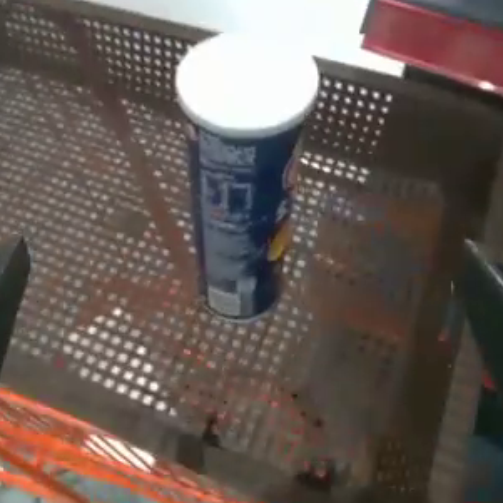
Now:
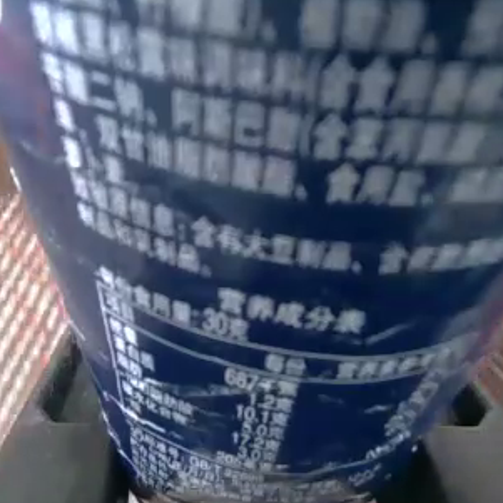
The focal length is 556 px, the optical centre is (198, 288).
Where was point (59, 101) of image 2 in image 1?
moved
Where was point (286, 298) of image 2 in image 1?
moved
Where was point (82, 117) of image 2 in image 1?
moved
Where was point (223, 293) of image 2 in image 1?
moved
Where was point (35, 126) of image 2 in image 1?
moved
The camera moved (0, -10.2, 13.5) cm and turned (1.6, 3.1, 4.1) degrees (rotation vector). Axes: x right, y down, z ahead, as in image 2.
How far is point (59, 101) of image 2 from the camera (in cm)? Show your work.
Same point in image 1: it moved, so can't triangulate
Depth ≈ 4.1 cm
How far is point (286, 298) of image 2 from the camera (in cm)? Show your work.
Same point in image 1: it moved, so can't triangulate
Depth ≈ 4.7 cm
